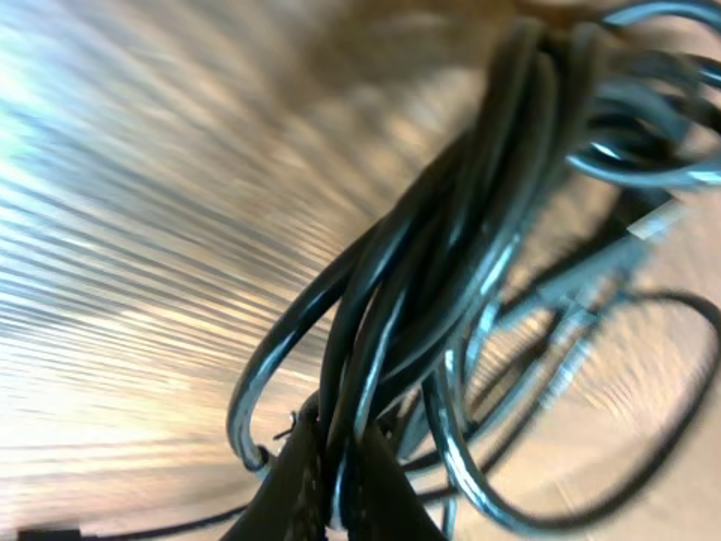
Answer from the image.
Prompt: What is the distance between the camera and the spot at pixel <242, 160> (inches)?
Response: 3.6 inches

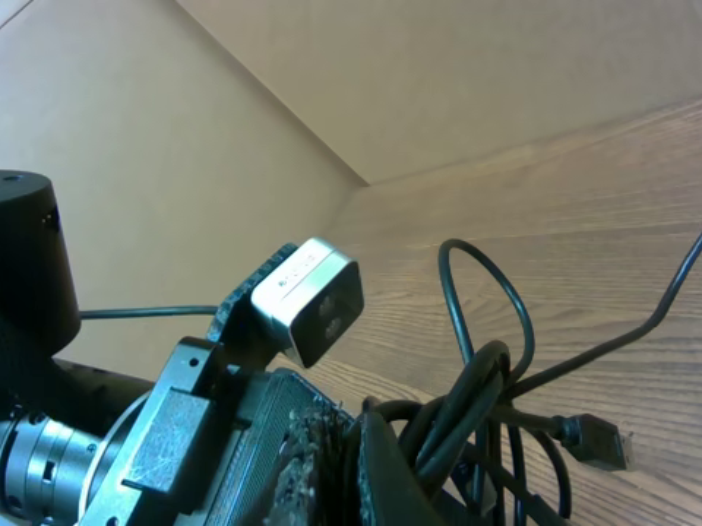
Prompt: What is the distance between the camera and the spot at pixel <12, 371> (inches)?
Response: 6.0 inches

